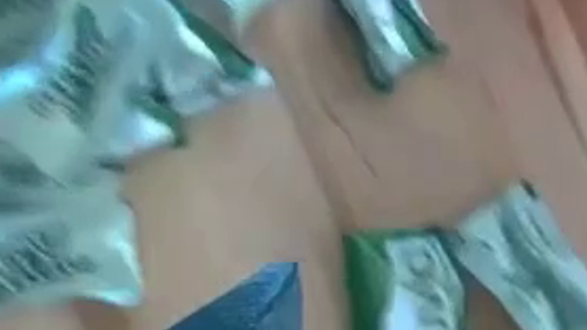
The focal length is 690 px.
**Give the depth of point (545,261) relative to the camera.
Options: 10.6 centimetres | 72.5 centimetres | 38.1 centimetres | 20.1 centimetres**
20.1 centimetres

**Distance of point (440,271) relative to point (545,261)?
Options: 3.3 centimetres | 1.5 centimetres | 0.7 centimetres | 0.3 centimetres**
3.3 centimetres

**Distance from camera to point (39,142): does it exceed 10 centimetres?
Options: Yes | No**
Yes

**If you stretched a string from point (20,227) straight to point (39,142), how long would it be?
Options: 2.9 centimetres | 1.6 centimetres**
2.9 centimetres

**So how far is point (425,176) from point (478,53)?
Options: 4.3 centimetres | 2.3 centimetres**
4.3 centimetres

**From this vantage point, how far off is point (262,295)?
Options: 9.6 centimetres | 18.3 centimetres**
9.6 centimetres

